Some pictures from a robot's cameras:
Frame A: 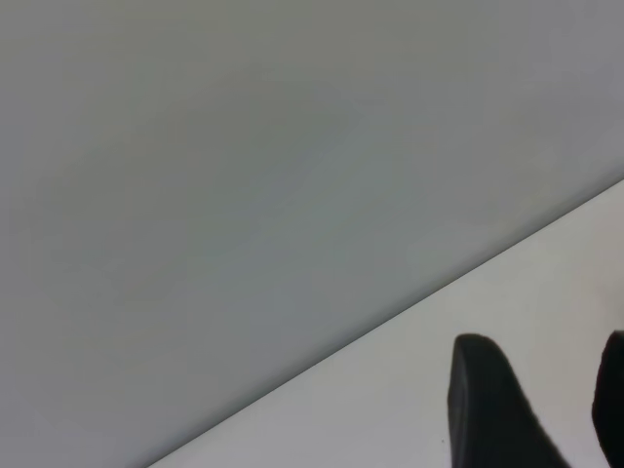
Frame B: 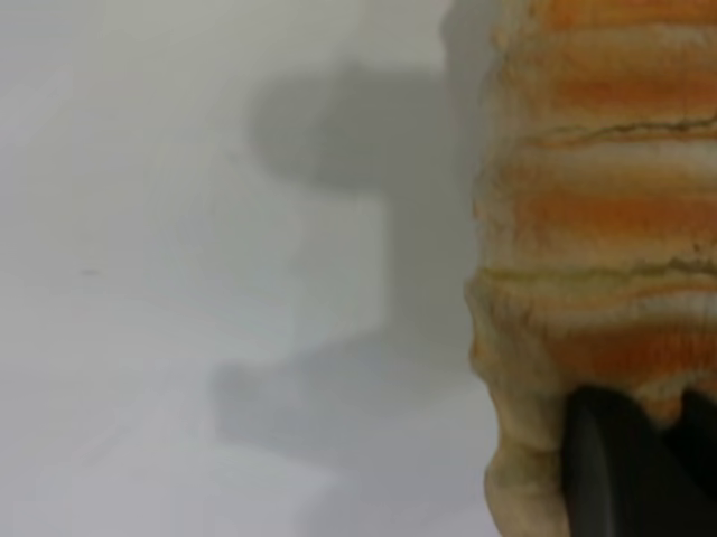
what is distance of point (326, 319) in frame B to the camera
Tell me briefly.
Roughly 19.3 cm from the viewpoint.
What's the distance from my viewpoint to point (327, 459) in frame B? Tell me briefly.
About 20.2 cm from the camera.
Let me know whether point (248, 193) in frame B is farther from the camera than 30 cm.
No.
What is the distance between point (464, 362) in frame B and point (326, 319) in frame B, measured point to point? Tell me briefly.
About 4.1 cm.
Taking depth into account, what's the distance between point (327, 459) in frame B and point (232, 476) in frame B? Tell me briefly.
Somewhere around 2.9 cm.
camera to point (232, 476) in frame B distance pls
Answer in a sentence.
Point (232, 476) in frame B sits about 20.4 cm away.
